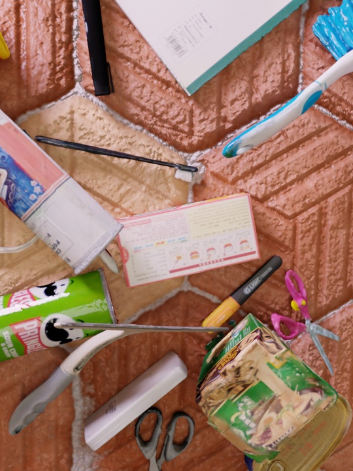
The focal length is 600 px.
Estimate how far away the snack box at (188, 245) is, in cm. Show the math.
Edges: (120, 254), (254, 225)
True span across the view ≈ 15.5 cm
Span in pixels = √((254 − 120)² + (254 − 225)²) = 137 px
Distance from the camera = focal length × true span / span in pixels = 600 × 15.5 / 137 = 67.9 cm
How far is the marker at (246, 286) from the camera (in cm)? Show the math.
Edges: (208, 326), (280, 257)
True span across the view ≈ 11.7 cm
Span in pixels = √((280 − 208)² + (326 − 257)²) = 100 px
Distance from the camera = focal length × true span / span in pixels = 600 × 11.7 / 100 = 70.2 cm
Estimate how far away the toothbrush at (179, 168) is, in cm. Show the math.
Edges: (35, 140), (196, 172)
True span across the view ≈ 17.9 cm
Span in pixels = √((196 − 35)² + (172 − 140)²) = 164 px
Distance from the camera = focal length × true span / span in pixels = 600 × 17.9 / 164 = 65.5 cm
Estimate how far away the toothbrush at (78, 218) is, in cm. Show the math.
Edges: (41, 197), (117, 270)
True span across the view ≈ 11.5 cm
Span in pixels = √((117 − 41)² + (270 − 197)²) = 105 px
Distance from the camera = focal length × true span / span in pixels = 600 × 11.5 / 105 = 65.7 cm
